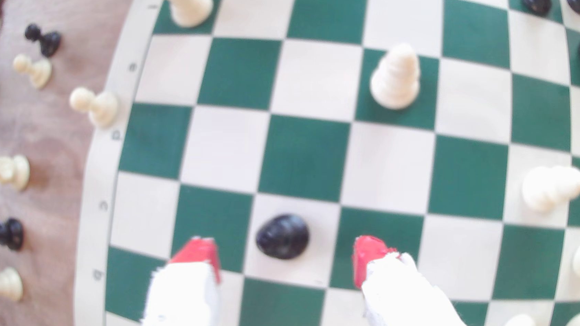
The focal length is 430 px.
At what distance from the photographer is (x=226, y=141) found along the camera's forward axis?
194mm

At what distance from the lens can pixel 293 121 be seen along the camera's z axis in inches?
7.48

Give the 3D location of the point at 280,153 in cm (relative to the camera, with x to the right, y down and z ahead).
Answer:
(-0.4, -0.4, 18.9)

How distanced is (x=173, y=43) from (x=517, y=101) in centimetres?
17.6

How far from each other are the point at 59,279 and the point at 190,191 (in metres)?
0.103

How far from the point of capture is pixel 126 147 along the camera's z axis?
7.93 inches

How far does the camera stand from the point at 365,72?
0.189 meters

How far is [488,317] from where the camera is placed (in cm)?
16.3

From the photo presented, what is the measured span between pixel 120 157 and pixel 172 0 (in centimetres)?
8.3

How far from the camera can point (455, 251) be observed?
0.170 metres

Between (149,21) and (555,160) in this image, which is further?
(149,21)

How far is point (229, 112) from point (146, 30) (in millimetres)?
73

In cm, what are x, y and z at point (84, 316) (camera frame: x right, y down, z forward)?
(-11.6, 8.4, 19.2)

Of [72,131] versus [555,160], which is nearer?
[555,160]

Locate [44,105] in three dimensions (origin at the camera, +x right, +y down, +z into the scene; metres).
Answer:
(-0.154, -0.036, 0.217)

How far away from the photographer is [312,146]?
187 millimetres

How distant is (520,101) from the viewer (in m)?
0.175

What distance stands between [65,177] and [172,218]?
2.97 inches

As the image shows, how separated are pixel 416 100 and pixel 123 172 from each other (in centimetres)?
14.6

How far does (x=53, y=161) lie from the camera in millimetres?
209
